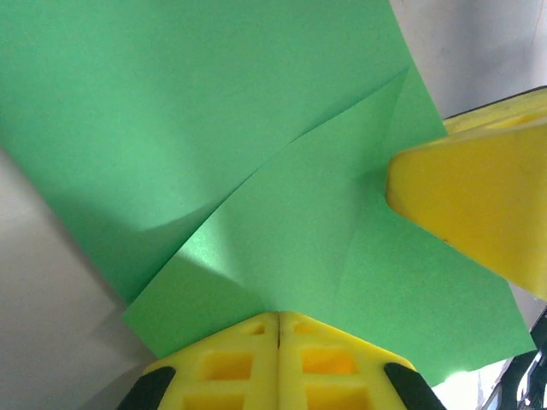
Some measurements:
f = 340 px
The camera is separated from the point at column 21, row 95 by 5.3 centimetres.
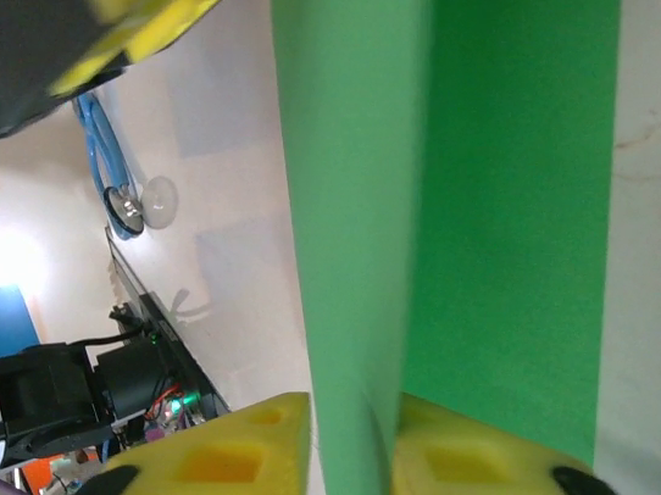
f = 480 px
The camera is separated from the point at column 205, row 29 by 18.9 centimetres.
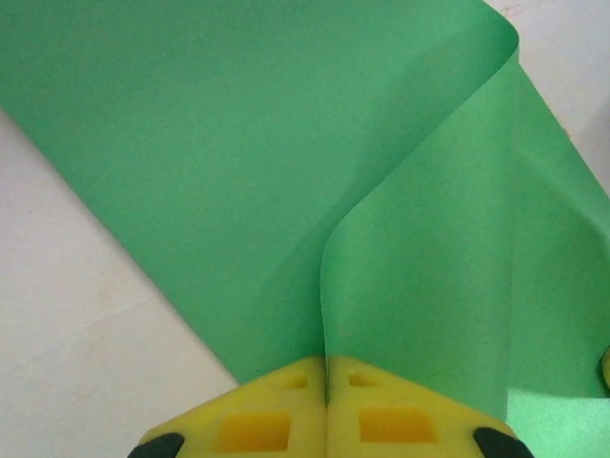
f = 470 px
The camera is separated from the point at column 264, row 341 by 9.6 centimetres.
